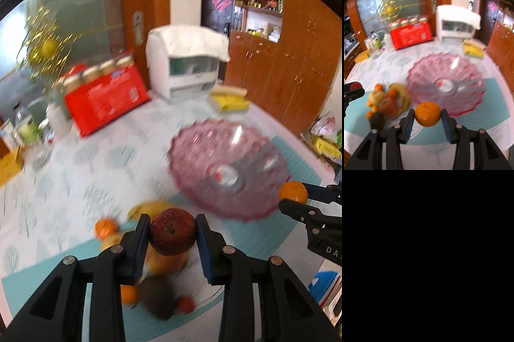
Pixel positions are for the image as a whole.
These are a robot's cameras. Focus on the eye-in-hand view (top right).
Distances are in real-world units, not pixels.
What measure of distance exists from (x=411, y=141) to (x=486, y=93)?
1.167 ft

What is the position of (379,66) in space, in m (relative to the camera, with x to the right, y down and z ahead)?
(-0.312, -0.124, 0.427)

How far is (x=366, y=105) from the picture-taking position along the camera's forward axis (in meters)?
0.280

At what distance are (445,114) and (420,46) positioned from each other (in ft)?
1.708

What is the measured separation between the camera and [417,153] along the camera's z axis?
7.07 inches

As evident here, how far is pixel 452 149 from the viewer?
184mm

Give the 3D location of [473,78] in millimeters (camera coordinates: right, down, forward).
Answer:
(177, -26, 280)

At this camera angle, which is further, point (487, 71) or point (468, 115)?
point (487, 71)

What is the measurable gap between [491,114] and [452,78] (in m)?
0.232

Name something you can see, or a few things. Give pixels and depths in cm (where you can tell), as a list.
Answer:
- white appliance (457, 30): 41.9 cm
- yellow box (473, 50): 39.1 cm
- pink glass bowl (467, 73)
- red package (411, 35): 46.0 cm

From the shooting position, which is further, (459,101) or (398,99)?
(398,99)

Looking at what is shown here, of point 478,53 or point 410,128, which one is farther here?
point 478,53

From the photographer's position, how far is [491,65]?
15.49 inches

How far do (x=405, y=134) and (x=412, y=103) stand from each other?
22.3 cm

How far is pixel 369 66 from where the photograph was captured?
1.438ft

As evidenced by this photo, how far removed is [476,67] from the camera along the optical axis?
0.280 metres

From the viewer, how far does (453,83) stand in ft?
1.053

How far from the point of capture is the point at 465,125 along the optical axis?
0.226 m
